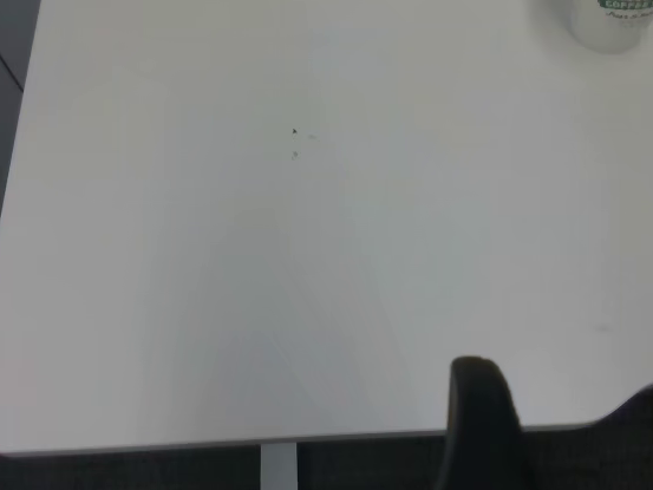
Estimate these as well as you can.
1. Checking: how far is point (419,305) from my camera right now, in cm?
50.6
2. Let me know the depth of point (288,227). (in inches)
21.2
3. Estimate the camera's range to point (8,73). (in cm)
88.7
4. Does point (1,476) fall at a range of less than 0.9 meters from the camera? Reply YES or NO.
NO
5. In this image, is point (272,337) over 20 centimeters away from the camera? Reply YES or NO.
YES
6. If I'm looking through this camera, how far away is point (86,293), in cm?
52.6
